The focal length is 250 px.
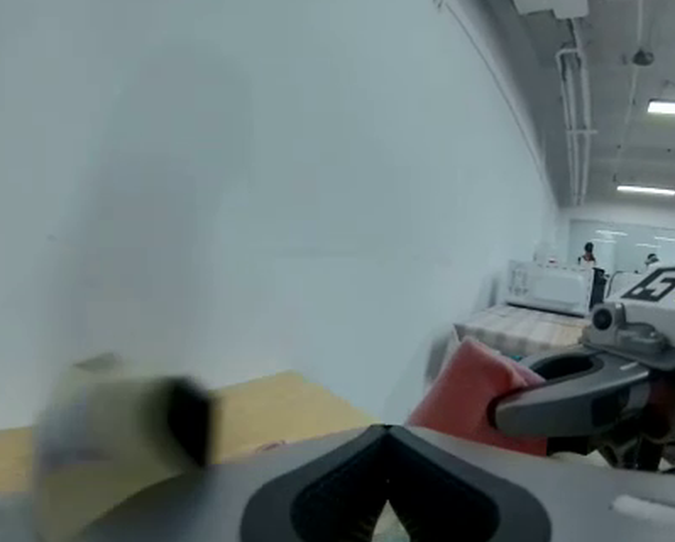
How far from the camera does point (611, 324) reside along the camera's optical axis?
0.121 meters

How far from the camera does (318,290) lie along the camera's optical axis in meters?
0.533

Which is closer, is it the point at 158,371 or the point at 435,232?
the point at 158,371

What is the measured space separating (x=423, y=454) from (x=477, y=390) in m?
0.074

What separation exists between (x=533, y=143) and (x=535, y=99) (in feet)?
1.977

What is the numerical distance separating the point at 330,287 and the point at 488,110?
4.262ft

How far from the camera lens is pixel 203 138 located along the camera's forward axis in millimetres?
372

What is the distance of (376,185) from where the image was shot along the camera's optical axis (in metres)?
0.617

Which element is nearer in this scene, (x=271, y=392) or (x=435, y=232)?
(x=271, y=392)

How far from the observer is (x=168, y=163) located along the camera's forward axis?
34.5 cm

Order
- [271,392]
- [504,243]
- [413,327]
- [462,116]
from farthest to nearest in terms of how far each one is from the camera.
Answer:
[504,243] → [462,116] → [413,327] → [271,392]

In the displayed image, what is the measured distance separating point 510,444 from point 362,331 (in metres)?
0.512

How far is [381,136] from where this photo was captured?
0.612m

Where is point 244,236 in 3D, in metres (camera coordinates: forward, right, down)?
(0.430, -0.157, -0.059)

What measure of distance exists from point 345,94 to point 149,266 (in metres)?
0.518

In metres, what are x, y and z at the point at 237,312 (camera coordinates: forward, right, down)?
(0.429, -0.171, 0.068)

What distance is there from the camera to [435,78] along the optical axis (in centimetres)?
75.6

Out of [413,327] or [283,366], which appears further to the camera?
[413,327]

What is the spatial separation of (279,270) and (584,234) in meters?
5.537

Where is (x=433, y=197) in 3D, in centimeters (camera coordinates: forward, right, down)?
(78.5, 30.8, -24.8)

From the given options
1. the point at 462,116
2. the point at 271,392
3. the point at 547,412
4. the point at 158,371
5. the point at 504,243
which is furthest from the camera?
the point at 504,243

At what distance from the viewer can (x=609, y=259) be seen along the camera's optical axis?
10.032 feet

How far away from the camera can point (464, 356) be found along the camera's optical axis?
128mm
